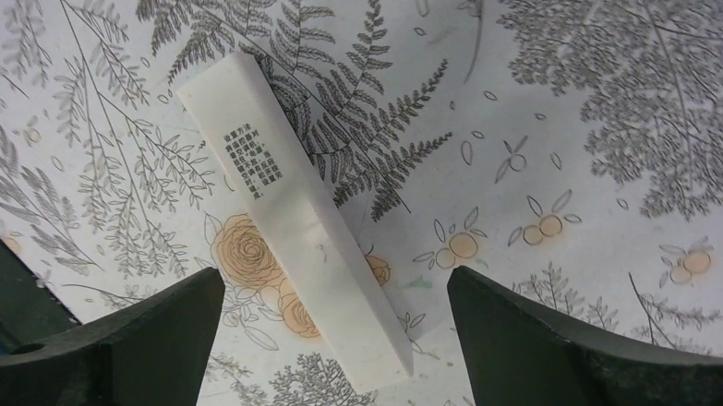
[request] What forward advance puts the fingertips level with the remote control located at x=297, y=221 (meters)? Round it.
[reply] 0.02
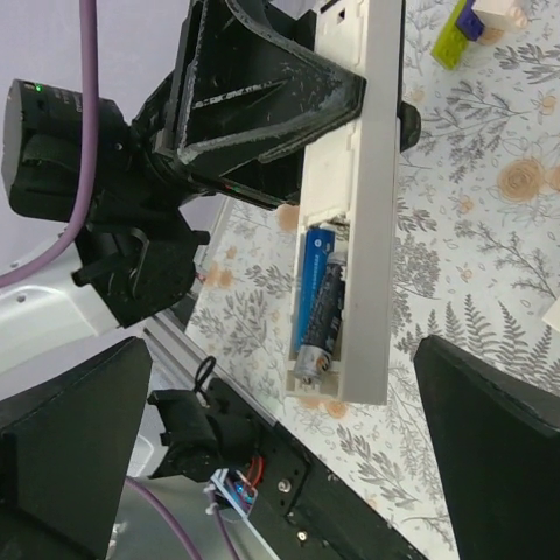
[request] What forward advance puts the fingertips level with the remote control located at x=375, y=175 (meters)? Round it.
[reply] 0.05
